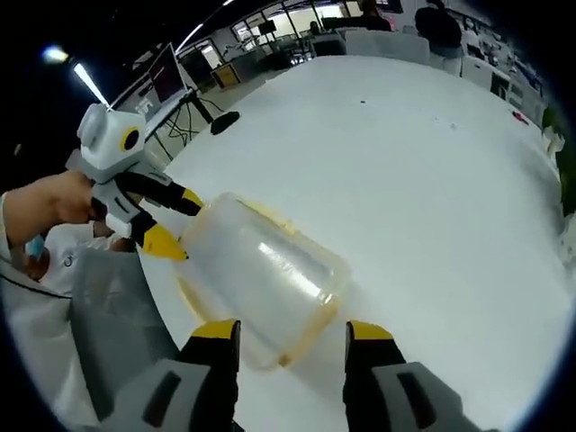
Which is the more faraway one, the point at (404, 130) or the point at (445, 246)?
The point at (404, 130)
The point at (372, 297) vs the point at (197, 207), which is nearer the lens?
The point at (372, 297)
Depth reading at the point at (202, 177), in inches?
About 15.2 in
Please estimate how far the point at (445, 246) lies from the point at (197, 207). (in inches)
About 12.1 in
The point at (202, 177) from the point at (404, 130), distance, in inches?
About 16.7 in
